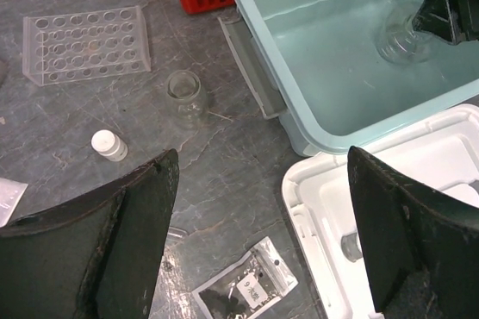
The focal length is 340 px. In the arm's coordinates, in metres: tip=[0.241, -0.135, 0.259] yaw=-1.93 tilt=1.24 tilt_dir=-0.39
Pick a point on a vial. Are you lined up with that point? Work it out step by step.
Vial: pixel (108, 143)
Spot straight below the gripper: (242, 213)
Error right in the picture ≈ -0.140 m
Error up in the picture ≈ 0.062 m
Picture right, in the arm's axes = (cos(yaw), sin(yaw)) = (cos(-1.93), sin(-1.93)) = (-0.352, -0.936)
Picture up, in the arm's axes = (-sin(yaw), cos(yaw)) = (0.936, -0.352)
Move = error right × picture right + error up × picture up = -0.140 × (-0.352, -0.936) + 0.062 × (0.936, -0.352) = (0.107, 0.109) m
Goal = tip + move = (0.241, -0.135) + (0.107, 0.109) = (0.348, -0.026) m
Distance to move = √(0.107² + 0.109²) = 0.153 m
Lined up (within 0.02 m)? 0.153 ≥ 0.02, so no
